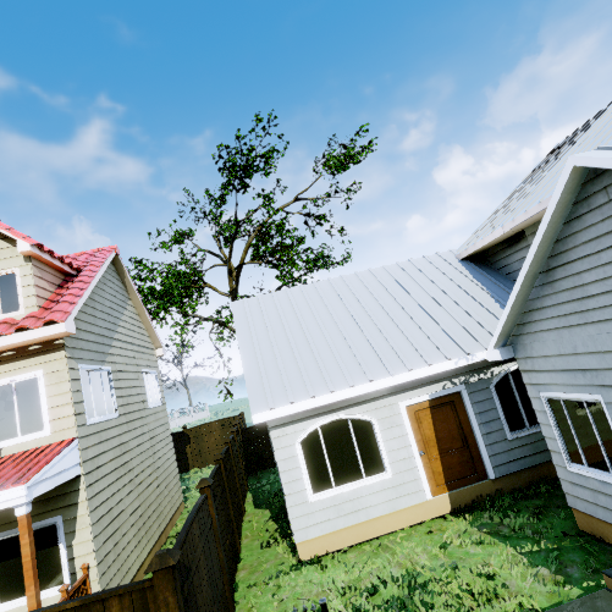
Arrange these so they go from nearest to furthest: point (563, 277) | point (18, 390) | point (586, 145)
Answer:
1. point (563, 277)
2. point (18, 390)
3. point (586, 145)

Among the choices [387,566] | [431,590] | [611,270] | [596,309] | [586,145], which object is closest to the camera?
[611,270]

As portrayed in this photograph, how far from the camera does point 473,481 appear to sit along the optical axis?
9489 mm

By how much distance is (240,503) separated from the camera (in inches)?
497

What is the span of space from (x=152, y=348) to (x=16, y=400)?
25.2 ft

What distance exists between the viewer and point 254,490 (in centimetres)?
1543

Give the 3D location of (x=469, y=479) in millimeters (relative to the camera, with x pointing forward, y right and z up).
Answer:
(9493, 3851, -4081)

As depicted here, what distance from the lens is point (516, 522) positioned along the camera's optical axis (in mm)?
8241

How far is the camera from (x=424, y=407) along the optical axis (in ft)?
31.8

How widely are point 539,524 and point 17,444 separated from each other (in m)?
10.5

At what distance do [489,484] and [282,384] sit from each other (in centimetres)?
541

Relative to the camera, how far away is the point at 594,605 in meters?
5.38

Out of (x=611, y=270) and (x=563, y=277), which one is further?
(x=563, y=277)

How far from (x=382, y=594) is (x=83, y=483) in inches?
246

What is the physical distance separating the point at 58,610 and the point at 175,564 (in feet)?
4.17

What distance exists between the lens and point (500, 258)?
1208 centimetres

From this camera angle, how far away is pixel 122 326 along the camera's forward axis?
1285 centimetres

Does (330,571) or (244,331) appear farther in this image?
(244,331)

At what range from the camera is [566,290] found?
6234 millimetres

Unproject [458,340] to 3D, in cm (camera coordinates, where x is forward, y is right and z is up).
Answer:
(987, 379, -84)

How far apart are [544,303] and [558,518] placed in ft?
14.7

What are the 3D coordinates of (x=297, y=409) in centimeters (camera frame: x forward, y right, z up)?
(881, -20, -231)

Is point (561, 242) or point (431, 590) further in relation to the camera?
point (431, 590)
